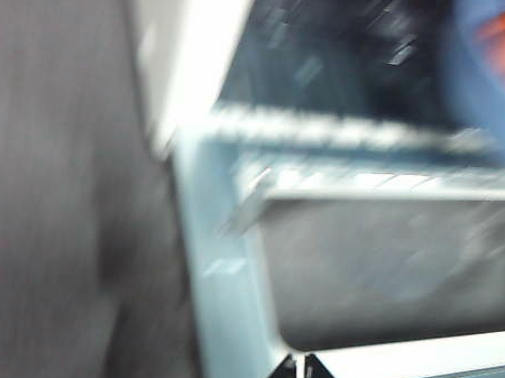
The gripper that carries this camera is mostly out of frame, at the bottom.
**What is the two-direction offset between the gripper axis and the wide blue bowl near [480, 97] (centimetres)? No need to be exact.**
9 cm to the right, 5 cm up

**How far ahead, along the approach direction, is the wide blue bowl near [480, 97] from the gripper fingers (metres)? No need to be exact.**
0.17 m

